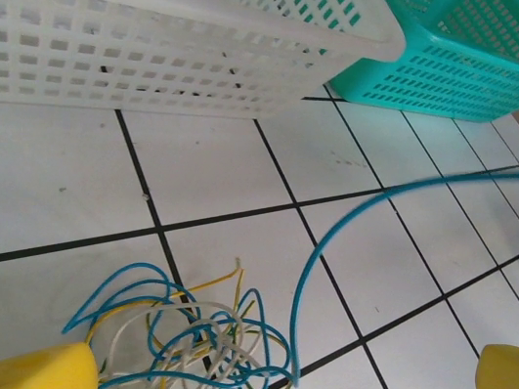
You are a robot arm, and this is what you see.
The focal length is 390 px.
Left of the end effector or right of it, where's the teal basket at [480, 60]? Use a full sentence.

The teal basket at [480, 60] lies to the gripper's right.

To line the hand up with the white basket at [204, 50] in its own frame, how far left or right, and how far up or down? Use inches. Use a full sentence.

To line the gripper up with the white basket at [204, 50] in its own frame, it should move 1.5 in to the left and 2.5 in up.

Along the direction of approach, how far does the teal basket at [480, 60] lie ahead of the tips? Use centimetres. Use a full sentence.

The gripper's remaining advance to be level with the teal basket at [480, 60] is 28.5 cm.

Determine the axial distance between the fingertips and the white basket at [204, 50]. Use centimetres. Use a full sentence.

Depth-wise, along the approach, the white basket at [204, 50] lies in front of the fingers by 13.5 cm.

